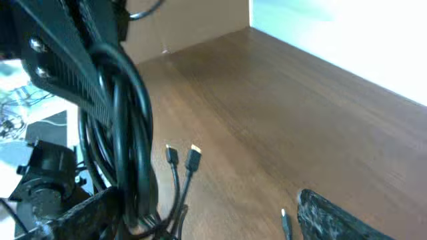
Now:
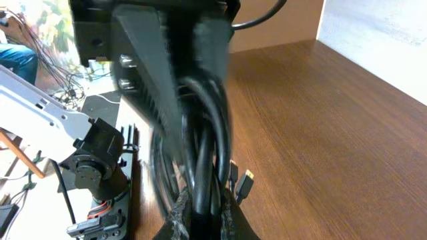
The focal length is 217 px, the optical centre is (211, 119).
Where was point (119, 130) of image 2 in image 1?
[71, 148]
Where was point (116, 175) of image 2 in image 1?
[75, 193]
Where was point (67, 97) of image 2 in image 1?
[3, 129]
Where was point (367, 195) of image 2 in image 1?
[312, 153]
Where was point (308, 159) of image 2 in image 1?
[260, 134]
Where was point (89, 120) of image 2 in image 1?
[28, 145]
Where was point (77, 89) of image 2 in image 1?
[13, 119]
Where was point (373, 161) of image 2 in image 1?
[313, 124]
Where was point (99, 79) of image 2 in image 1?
[39, 103]
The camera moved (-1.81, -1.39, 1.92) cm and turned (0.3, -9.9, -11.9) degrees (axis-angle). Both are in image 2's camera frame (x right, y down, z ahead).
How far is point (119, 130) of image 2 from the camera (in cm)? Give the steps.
Match in image 1: (71, 148)
Lens distortion: small
Corrected for the turn = (71, 148) rotated by (-0.3, 9.9, 11.9) degrees = (116, 123)
Shift in y = 123 − 130 = -7 px, too small to triangulate
Depth ≈ 57.5 cm
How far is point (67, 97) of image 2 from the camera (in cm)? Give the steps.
Match in image 1: (3, 129)
Lens distortion: small
Corrected for the turn = (3, 129) rotated by (-0.3, 9.9, 11.9) degrees = (67, 95)
Shift in y = 95 − 97 = -2 px, too small to triangulate
Depth ≈ 213.6 cm
